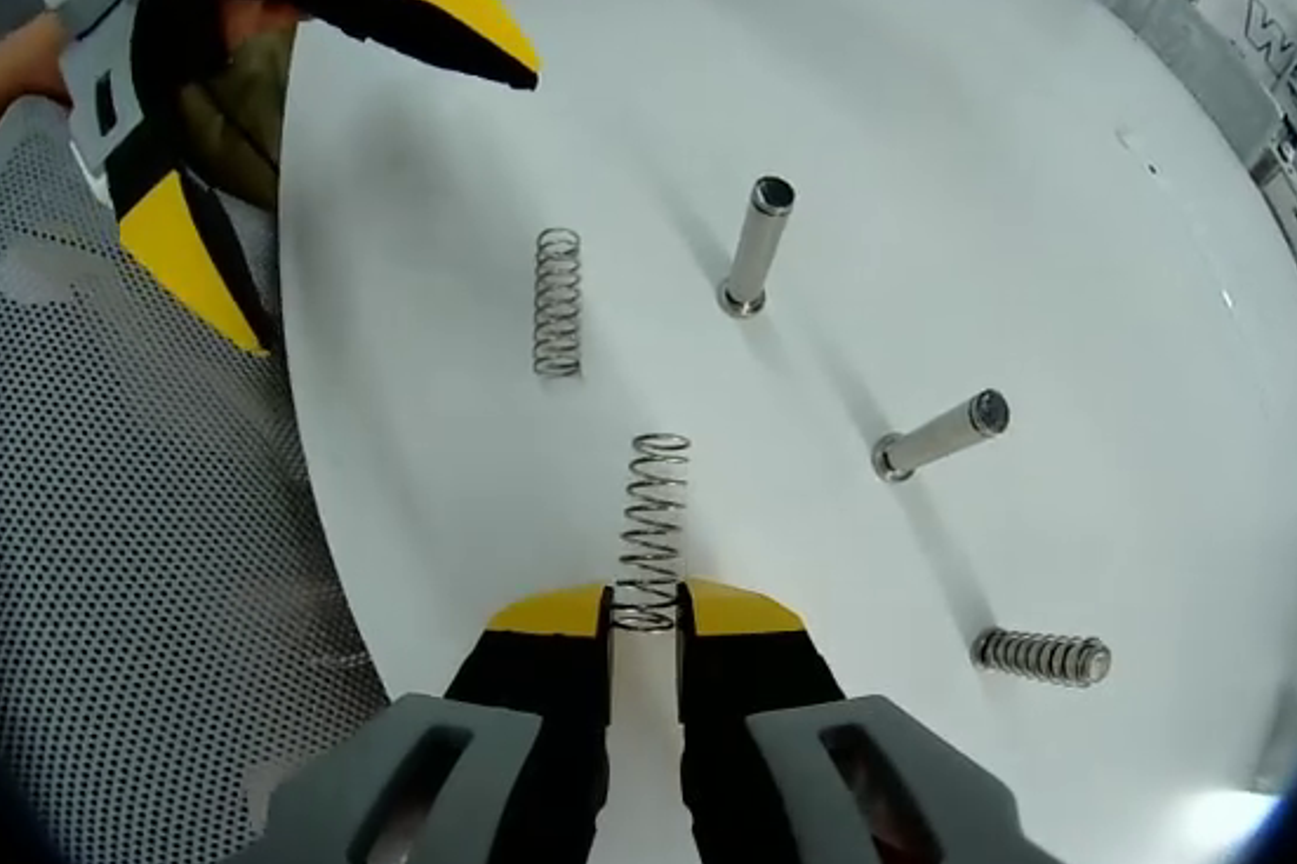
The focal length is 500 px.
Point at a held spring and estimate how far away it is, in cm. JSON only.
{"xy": [657, 516], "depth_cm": 14.7}
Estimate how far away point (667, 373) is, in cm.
16.4
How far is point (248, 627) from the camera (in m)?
0.122
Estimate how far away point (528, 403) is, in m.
0.161
